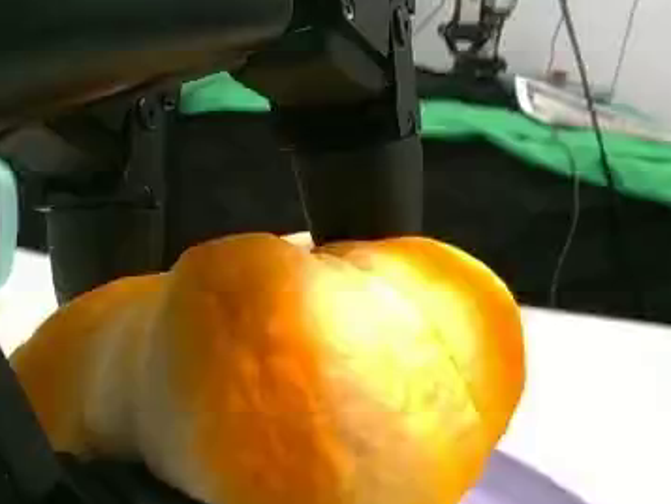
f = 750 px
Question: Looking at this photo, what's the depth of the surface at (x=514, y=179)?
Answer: 78.0 cm.

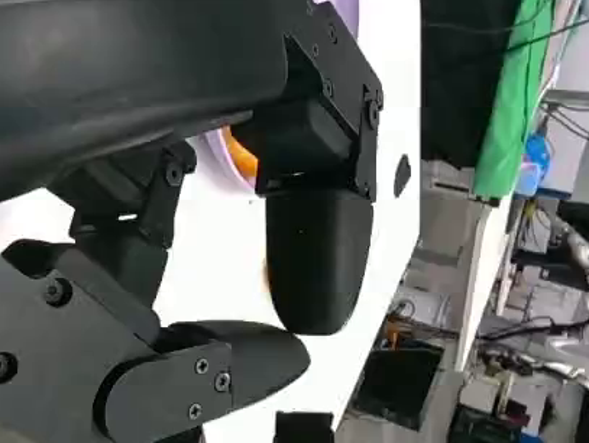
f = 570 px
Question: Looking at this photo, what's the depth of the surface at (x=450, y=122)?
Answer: 101.6 cm.

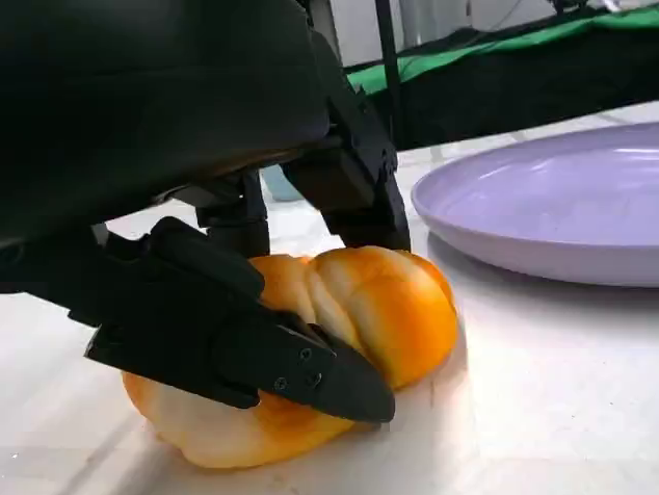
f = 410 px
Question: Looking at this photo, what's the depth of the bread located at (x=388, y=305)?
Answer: 12.3 cm.

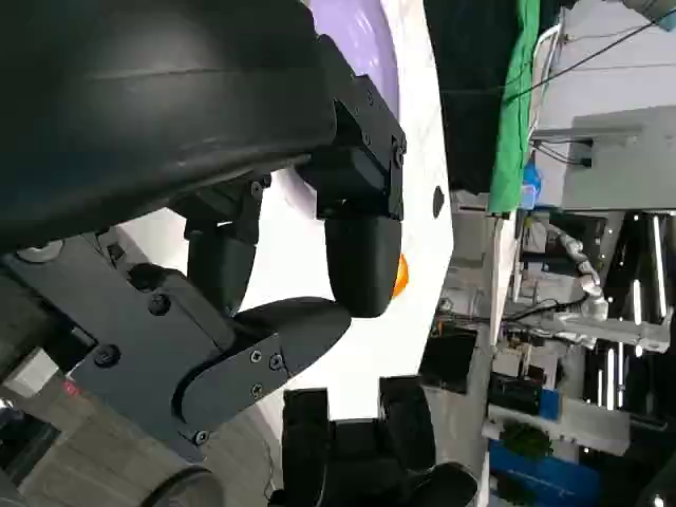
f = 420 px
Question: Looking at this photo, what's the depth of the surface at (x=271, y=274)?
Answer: 30.7 cm.

